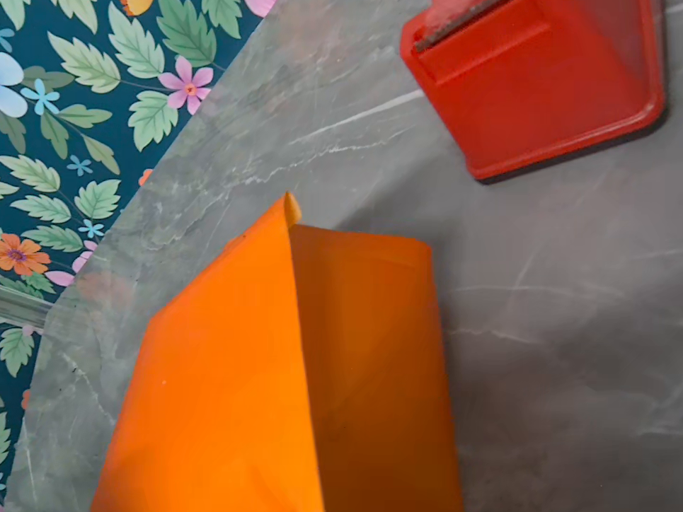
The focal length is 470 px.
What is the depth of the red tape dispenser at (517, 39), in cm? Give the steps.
Physical size ~ 7.6 cm
Edges: (400, 39), (662, 39)
Size in the image = 662 - 400 = 262 px
Depth = focal length * physical size / size in the image = 470 * 7.6 / 262 = 13.6 cm
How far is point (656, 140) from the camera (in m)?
0.145
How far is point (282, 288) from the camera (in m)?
0.126
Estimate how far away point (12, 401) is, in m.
0.736
